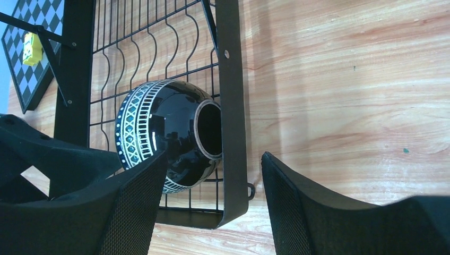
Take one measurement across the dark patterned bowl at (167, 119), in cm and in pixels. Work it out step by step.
True size ≈ 9.9 cm
Opposite edges: (166, 79), (170, 193)
Size in the image = √((170 - 166)² + (193 - 79)²) = 114 px
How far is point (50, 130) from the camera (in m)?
0.494
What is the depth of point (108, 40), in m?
0.415
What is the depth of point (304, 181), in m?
0.093
